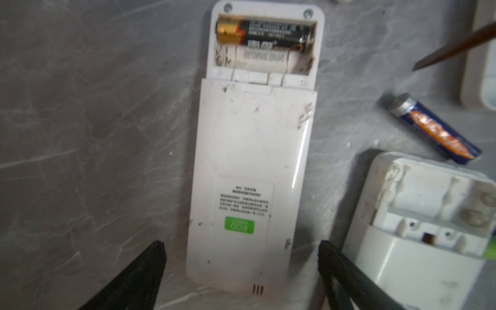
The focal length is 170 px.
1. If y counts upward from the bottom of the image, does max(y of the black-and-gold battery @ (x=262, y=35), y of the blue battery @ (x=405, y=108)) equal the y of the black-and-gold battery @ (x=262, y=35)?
Yes.
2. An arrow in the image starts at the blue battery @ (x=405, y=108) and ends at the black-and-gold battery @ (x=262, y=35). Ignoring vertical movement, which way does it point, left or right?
Left.
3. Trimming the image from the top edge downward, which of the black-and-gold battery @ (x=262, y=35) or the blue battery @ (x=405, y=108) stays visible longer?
The blue battery.
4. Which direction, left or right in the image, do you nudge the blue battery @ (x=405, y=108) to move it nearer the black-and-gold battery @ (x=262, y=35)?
Left.
